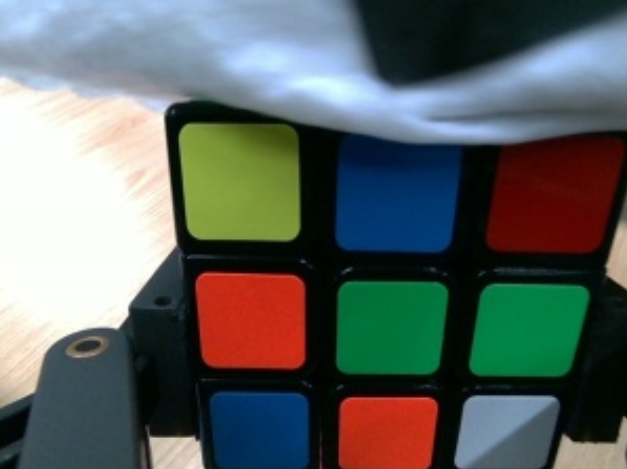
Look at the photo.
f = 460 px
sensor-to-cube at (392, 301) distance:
0.068 m.
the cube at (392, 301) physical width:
0.016 m.
